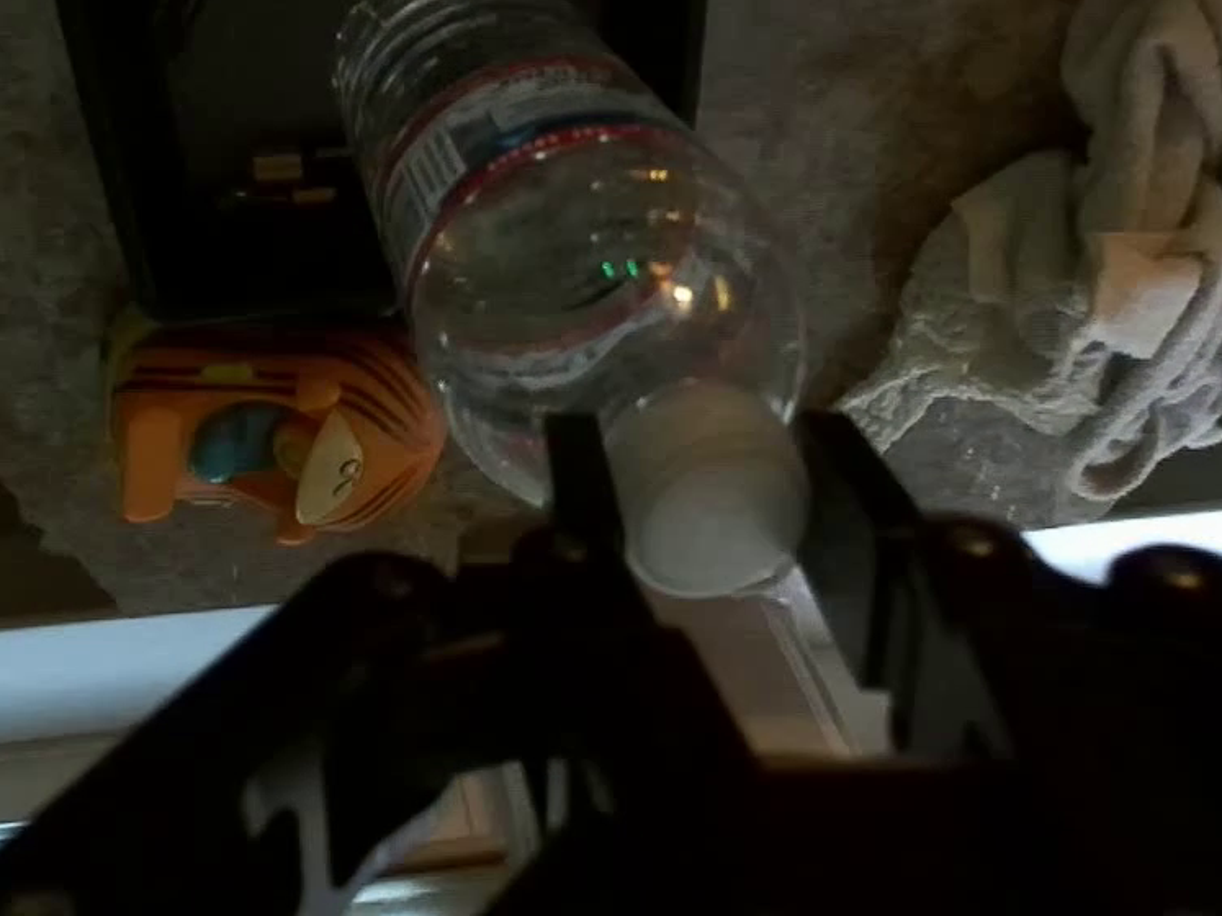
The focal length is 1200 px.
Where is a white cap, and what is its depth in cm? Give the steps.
Location: (717, 514)
Edge pixels: (693, 383), (729, 596)
Size in pixels = √((729 - 693)² + (596 - 383)²) = 216 px
Real size ≈ 3.0 cm
Depth = focal length · real size / size in pixels = 1200 · 3.0 / 216 = 16.7 cm
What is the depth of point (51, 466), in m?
0.450
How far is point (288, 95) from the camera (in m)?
0.372
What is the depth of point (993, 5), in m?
0.410
